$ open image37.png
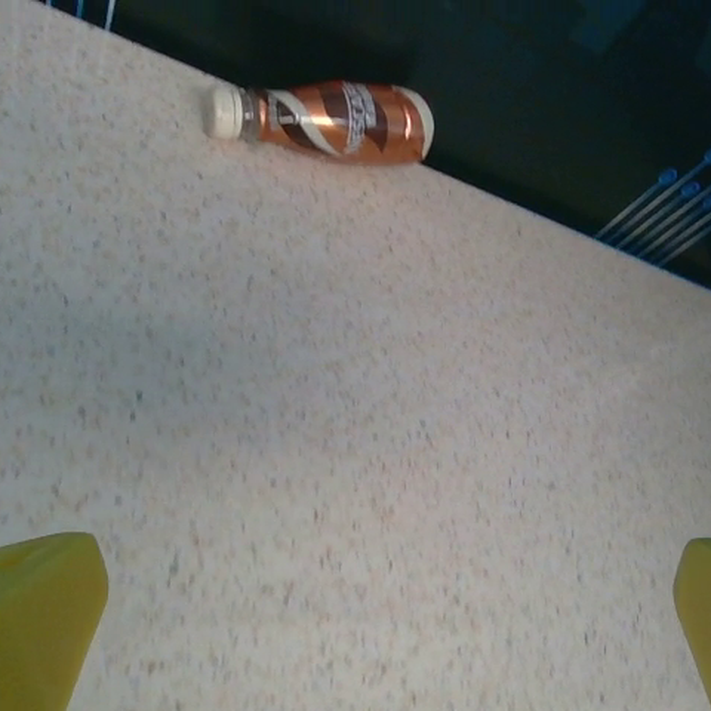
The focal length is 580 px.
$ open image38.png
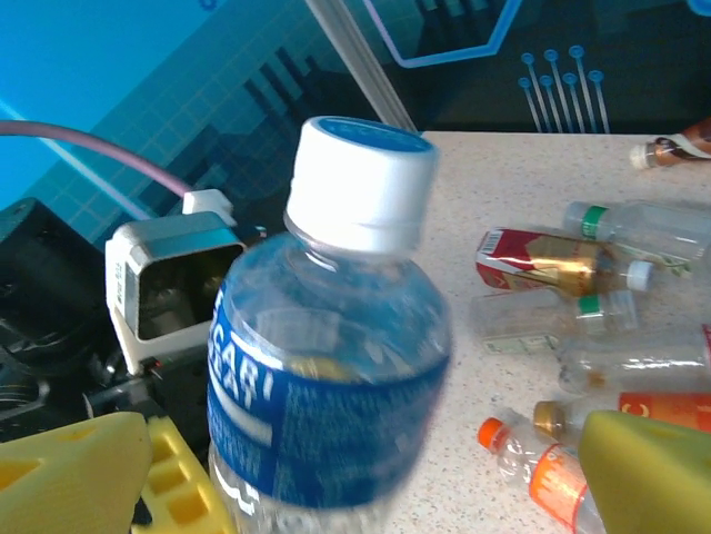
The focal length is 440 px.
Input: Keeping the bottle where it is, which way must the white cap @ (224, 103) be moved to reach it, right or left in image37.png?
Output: right
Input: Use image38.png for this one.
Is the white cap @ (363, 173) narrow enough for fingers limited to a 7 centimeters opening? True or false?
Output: True.
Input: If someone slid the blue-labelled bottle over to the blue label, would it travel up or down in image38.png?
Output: down
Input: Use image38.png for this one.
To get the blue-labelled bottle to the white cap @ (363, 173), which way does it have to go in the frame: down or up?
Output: up
